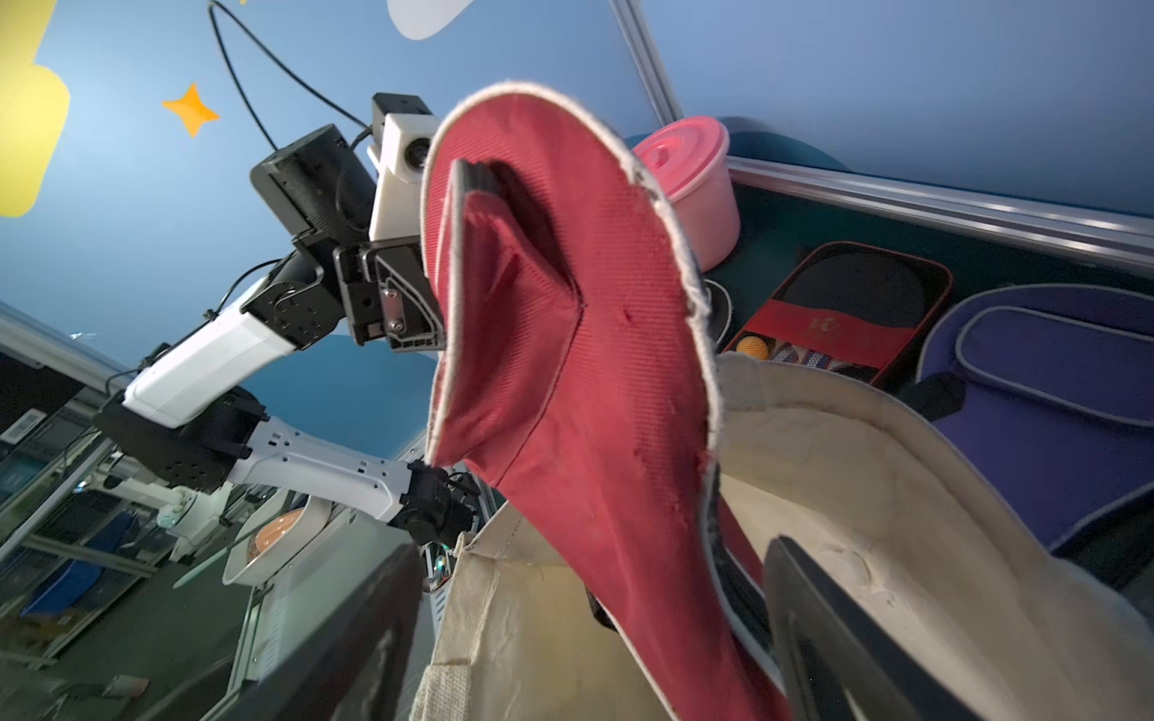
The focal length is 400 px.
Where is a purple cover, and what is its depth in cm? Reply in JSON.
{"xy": [1047, 349], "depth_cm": 38.2}
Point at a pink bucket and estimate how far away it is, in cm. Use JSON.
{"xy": [683, 151], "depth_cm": 63.9}
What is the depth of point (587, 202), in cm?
9.0
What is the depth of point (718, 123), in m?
0.637
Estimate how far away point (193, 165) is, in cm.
60.7
